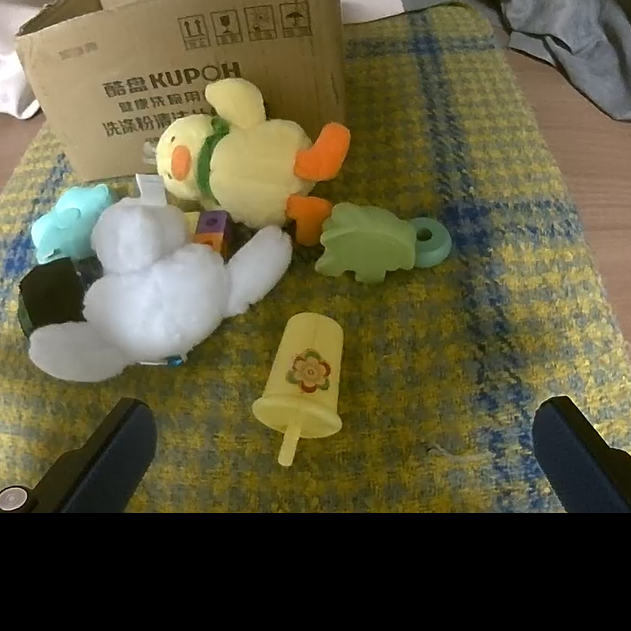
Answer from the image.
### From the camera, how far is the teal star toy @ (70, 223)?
About 30.8 cm

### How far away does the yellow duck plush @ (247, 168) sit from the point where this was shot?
About 27.2 cm

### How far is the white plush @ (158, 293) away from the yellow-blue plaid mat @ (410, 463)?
About 15.2 cm

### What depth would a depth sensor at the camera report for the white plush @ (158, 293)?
About 22.4 cm

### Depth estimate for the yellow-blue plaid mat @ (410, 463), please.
About 20.6 cm

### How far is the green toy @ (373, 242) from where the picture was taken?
About 24.5 cm

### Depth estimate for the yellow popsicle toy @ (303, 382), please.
About 20.6 cm

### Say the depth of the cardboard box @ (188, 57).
About 27.2 cm

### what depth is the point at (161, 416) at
About 23.6 cm

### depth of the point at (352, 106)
About 39.1 cm

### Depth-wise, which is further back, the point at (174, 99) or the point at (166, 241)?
The point at (174, 99)

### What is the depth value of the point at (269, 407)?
About 20.5 cm

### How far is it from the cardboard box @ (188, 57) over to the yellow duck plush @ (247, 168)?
About 8.7 cm

